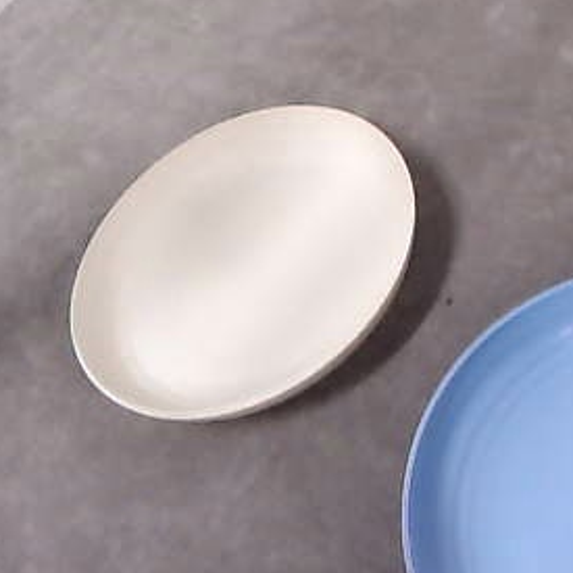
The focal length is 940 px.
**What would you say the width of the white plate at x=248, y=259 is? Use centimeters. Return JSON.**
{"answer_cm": 19.6}

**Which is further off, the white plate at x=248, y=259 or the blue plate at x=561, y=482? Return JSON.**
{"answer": "white plate"}

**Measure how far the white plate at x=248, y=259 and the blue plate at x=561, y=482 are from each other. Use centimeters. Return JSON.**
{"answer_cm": 20.6}

